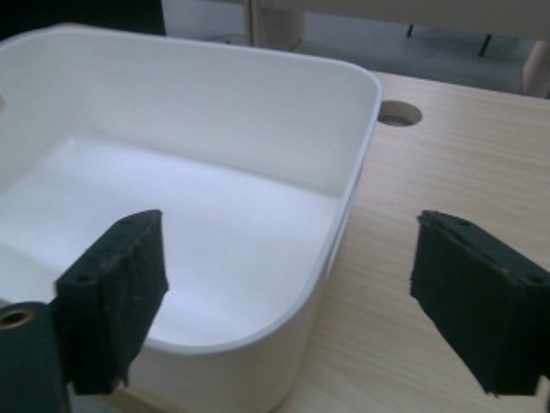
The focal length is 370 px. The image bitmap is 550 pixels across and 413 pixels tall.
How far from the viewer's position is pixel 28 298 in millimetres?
224

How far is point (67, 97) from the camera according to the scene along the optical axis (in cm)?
30.7

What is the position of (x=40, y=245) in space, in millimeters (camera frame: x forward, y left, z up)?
(252, 165, -27)

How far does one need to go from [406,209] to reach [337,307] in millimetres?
98

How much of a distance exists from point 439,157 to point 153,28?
131.8 cm

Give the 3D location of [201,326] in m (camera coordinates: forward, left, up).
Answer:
(0.212, 0.042, -0.069)

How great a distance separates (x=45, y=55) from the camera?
0.282 meters

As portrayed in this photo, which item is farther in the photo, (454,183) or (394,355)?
(454,183)

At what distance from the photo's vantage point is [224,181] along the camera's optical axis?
0.292m

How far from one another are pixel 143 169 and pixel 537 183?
30.8 cm

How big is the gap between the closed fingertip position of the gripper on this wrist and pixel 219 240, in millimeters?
148

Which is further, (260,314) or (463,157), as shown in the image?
(463,157)

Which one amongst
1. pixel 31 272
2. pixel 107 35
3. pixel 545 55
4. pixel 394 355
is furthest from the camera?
pixel 545 55

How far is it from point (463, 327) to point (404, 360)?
0.134 m

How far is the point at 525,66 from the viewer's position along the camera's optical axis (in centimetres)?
197.3

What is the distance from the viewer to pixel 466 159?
0.316 metres

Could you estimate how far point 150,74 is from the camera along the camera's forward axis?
0.280 meters

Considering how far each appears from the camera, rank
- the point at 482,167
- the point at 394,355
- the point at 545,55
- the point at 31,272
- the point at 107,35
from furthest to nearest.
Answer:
the point at 545,55, the point at 482,167, the point at 107,35, the point at 31,272, the point at 394,355

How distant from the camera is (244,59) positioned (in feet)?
0.803

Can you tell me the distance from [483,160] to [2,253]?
372 millimetres

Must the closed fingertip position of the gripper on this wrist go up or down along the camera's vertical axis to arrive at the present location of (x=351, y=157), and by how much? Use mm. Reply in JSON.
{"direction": "up", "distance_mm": 39}

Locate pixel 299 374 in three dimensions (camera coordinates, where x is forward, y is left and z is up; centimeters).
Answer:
(19.2, -1.3, -8.6)

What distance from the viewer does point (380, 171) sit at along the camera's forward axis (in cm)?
30.6

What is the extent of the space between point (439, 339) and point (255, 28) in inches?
66.46

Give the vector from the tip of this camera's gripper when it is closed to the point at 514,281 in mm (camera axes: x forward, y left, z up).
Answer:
(-47, -38, -6)

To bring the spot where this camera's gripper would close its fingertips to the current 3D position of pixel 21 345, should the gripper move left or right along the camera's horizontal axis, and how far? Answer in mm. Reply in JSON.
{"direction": "left", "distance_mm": 40}

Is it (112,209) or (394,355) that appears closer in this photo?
(394,355)
